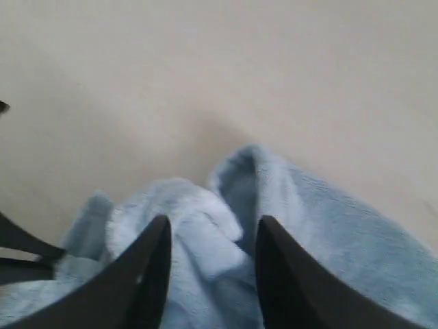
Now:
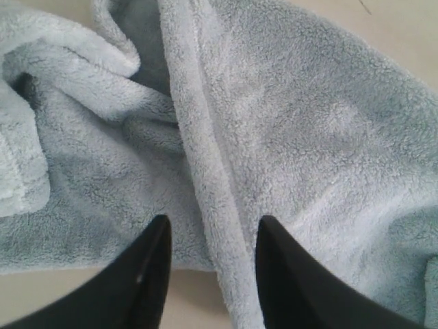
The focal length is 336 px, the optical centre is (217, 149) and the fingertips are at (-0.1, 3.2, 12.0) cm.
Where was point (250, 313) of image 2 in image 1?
out of view
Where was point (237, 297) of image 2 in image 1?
out of view
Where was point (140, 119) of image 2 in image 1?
[230, 279]
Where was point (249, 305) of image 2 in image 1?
out of view
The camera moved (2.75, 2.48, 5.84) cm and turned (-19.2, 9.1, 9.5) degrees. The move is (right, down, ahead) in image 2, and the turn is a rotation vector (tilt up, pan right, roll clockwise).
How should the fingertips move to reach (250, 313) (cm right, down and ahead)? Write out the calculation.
Same point in image 1: out of view, so can't triangulate
Depth ~ 16.9 cm
Right of the camera ~ 1.6 cm
Down from the camera ~ 8.1 cm
Offset = (right, down, depth) - fingertips = (1.6, 8.1, 16.9) - (-0.1, 3.2, 12.0) = (1.7, 4.9, 4.9) cm
Would closing now pinch that exact spot? no
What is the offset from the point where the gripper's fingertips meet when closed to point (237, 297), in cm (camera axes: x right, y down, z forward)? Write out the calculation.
Same point in image 1: out of view, so can't triangulate
Depth ~ 16.8 cm
Right of the camera = (x - centre x) * depth / focal length = (237 - 217) * 16.8 / 336 = 1.0 cm
Down from the camera = (y - centre y) * depth / focal length = (297 - 149) * 16.8 / 336 = 7.4 cm
Offset = (right, down, depth) - fingertips = (1.0, 7.4, 16.8) - (-0.1, 3.2, 12.0) = (1.1, 4.2, 4.8) cm
Would closing now pinch that exact spot? no
